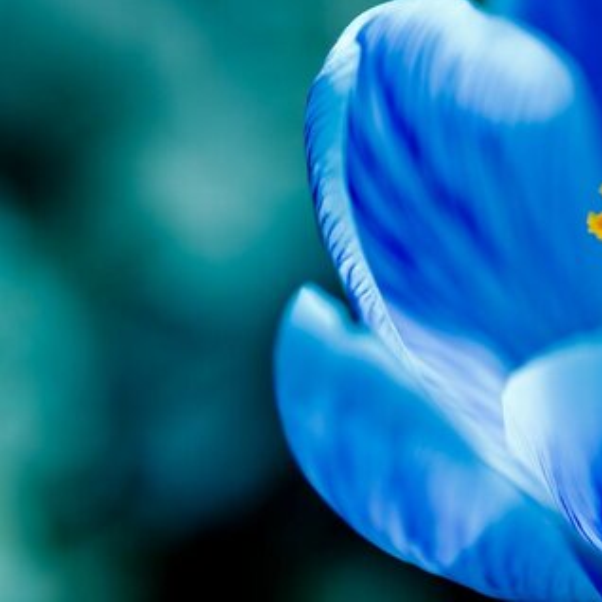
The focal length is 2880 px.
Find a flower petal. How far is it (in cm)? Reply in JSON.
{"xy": [428, 349], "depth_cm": 21.2}
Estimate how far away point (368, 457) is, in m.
0.193
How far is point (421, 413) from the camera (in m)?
0.196
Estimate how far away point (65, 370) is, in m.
0.257
